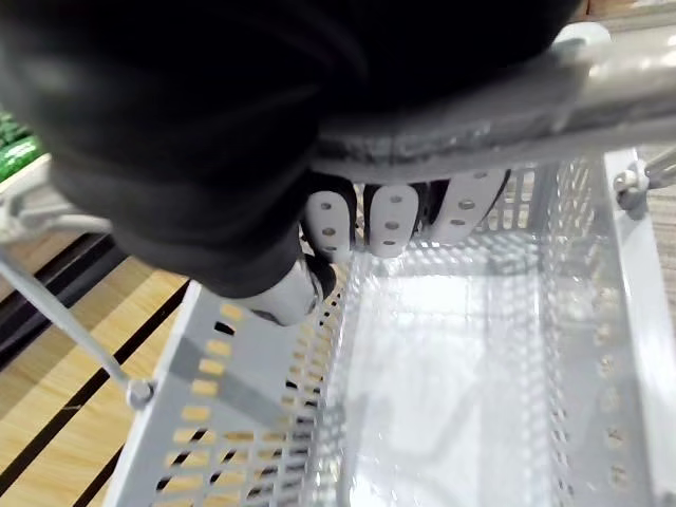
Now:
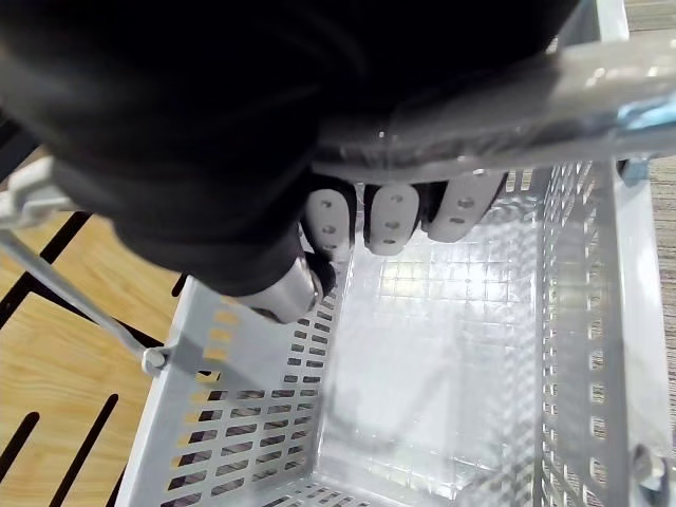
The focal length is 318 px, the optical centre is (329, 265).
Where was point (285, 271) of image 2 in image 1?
on the gripper
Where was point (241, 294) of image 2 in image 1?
on the gripper
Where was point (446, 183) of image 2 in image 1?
on the gripper
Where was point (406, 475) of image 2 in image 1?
out of view
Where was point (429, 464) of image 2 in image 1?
out of view
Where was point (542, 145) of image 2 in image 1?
on the gripper
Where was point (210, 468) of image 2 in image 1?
out of view
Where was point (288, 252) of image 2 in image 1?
on the gripper
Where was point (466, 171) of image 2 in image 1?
on the gripper
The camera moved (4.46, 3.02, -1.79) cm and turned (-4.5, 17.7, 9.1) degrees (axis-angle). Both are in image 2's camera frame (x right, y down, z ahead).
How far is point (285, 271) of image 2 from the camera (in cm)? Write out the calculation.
Same point in image 1: it moves with the camera, so can't triangulate
Depth ≈ 8.4 cm
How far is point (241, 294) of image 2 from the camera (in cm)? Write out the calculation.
Same point in image 1: it moves with the camera, so can't triangulate
Depth ≈ 8.4 cm
